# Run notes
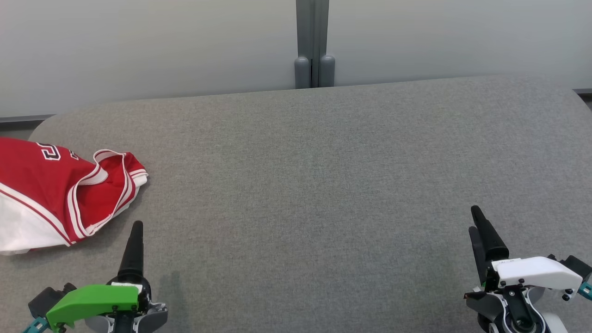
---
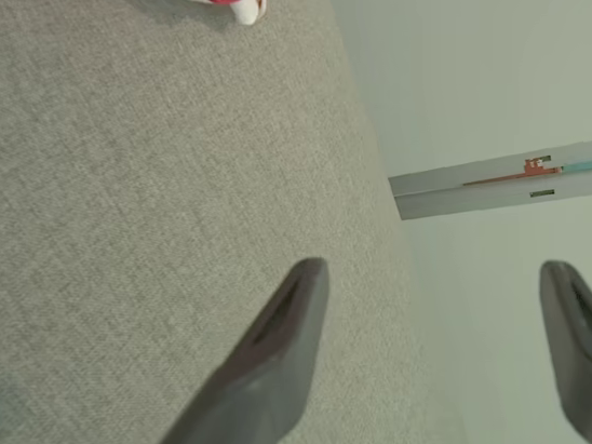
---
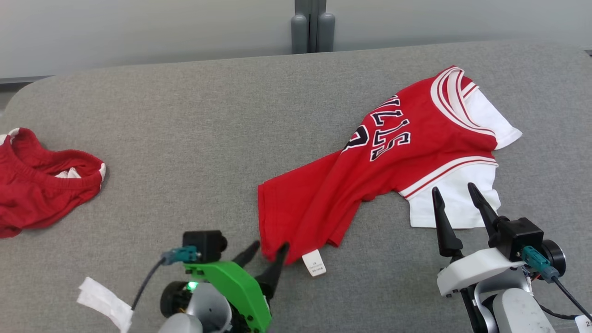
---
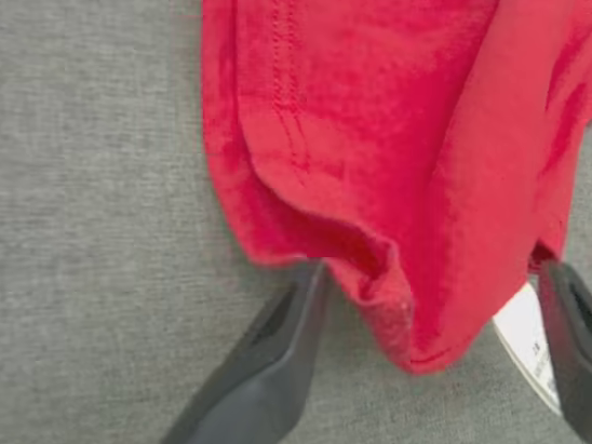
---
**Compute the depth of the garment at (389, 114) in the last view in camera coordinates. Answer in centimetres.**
17.9

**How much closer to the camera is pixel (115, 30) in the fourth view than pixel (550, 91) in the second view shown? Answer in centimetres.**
40.5

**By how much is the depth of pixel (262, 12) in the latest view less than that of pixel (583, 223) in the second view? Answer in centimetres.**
46.0

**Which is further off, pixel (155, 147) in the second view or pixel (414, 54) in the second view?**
pixel (414, 54) in the second view

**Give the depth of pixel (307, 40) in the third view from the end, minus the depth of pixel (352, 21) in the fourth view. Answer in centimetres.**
14.5

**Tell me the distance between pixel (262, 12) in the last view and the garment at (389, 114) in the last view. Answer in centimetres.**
5.0

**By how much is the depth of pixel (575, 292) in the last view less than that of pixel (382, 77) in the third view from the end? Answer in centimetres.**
56.6

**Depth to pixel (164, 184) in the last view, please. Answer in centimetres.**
15.6

